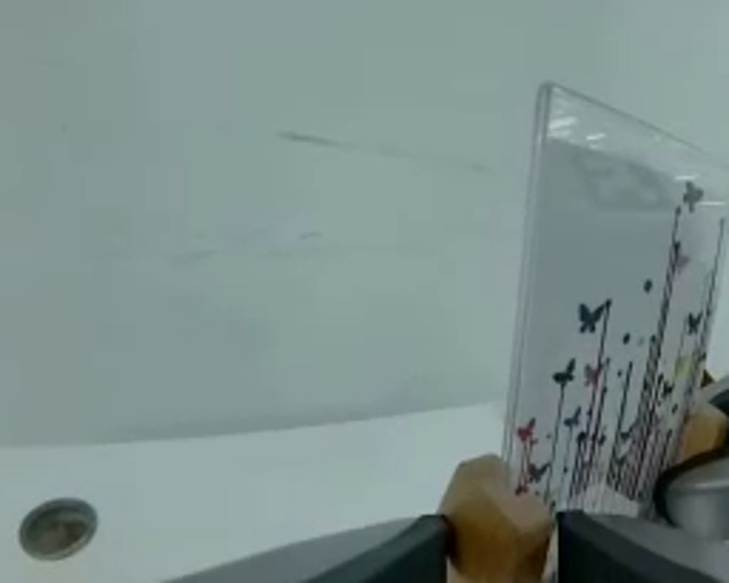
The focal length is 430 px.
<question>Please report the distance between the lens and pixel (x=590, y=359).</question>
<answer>around 8.9 centimeters</answer>
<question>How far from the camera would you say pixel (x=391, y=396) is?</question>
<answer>around 75.4 centimeters</answer>
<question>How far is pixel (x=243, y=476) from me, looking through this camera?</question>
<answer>around 40.8 centimeters</answer>
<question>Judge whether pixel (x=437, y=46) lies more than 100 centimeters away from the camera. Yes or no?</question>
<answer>no</answer>
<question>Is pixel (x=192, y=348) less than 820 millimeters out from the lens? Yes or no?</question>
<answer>yes</answer>
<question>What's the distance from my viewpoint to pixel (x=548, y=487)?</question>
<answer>around 9.0 centimeters</answer>
